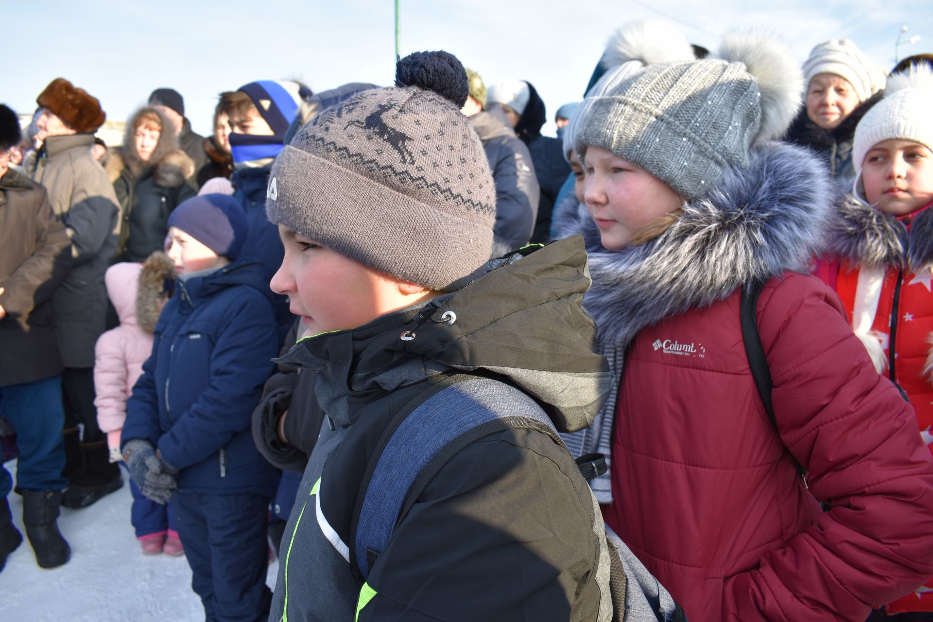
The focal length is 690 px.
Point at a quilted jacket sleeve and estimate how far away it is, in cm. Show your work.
Position in the image: (144, 405)
Opposite edges: (138, 437), (170, 302)
Apparent span = sqrt((170 - 138)^2 + (437 - 302)^2) = 139 px
Real span ≈ 29.8 cm
Distance = focal length * real span / apparent span = 690 * 29.8 / 139 = 147.9 cm
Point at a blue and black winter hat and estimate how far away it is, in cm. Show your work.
Position in the image: (273, 115)
Opposite edges: (244, 168), (287, 80)
Apparent span = sqrt((287 - 244)^2 + (168 - 80)^2) = 98 px
Real span ≈ 24.2 cm
Distance = focal length * real span / apparent span = 690 * 24.2 / 98 = 170.4 cm
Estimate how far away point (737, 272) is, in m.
0.925
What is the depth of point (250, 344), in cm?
145.3
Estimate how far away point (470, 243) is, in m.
0.819
